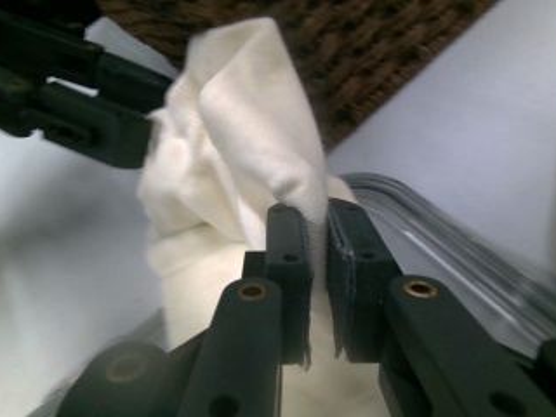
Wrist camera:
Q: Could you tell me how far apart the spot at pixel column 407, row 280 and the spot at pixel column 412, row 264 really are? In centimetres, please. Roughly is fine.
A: about 7 cm
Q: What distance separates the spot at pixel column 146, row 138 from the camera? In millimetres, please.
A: about 143 mm
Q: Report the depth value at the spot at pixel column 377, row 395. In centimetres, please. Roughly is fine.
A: about 11 cm
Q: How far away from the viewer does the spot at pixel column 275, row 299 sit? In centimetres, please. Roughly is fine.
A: about 7 cm
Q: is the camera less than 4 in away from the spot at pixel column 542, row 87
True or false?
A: false
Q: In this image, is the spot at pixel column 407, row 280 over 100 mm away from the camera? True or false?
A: false
